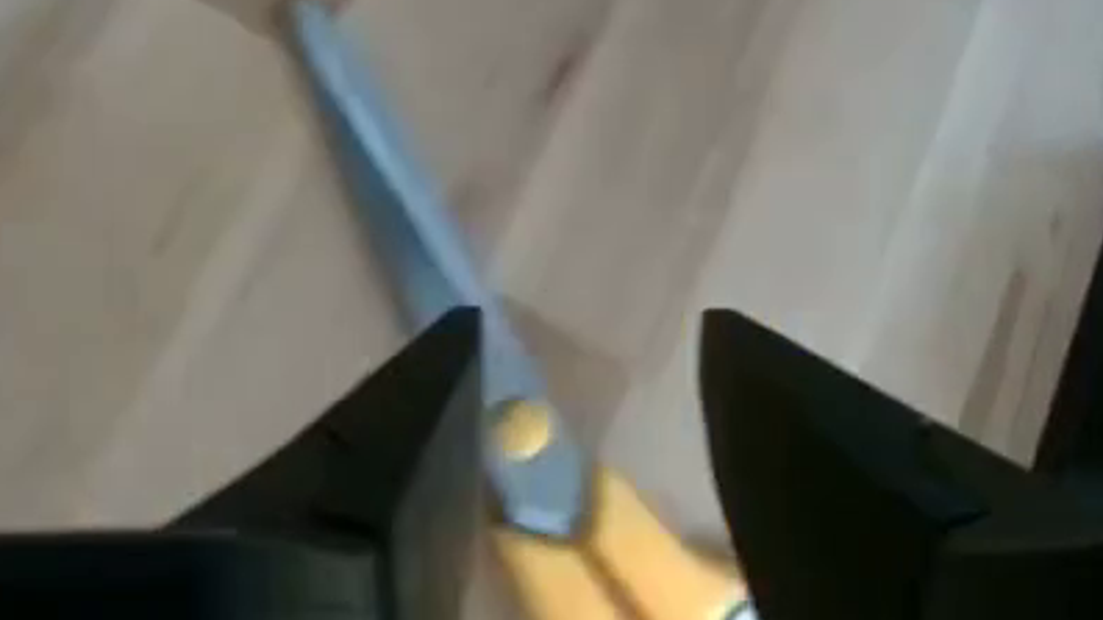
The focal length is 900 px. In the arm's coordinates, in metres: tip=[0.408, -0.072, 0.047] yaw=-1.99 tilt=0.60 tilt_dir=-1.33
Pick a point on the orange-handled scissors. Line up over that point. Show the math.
Orange-handled scissors: at (593, 554)
Going straight down, the gripper lands at: (445, 295)
Offset right in the image ≈ 0.029 m
Offset up in the image ≈ -0.050 m
Image right, in the arm's axes = (cos(yaw), sin(yaw)) = (cos(-1.99), sin(-1.99)) = (-0.407, -0.913)
Image up, in the arm's axes = (-sin(yaw), cos(yaw)) = (0.913, -0.407)
Move = offset right · image right + offset up · image up = 0.029 · (-0.407, -0.913) + (-0.050) · (0.913, -0.407) = (-0.057, -0.006) m
New position = tip + move = (0.408, -0.072) + (-0.057, -0.006) = (0.351, -0.078) m
Length of the move = √((-0.057)² + (-0.006)²) = 0.057 m
Already lined up (within 0.02 m)? 0.057 ≥ 0.02, so no
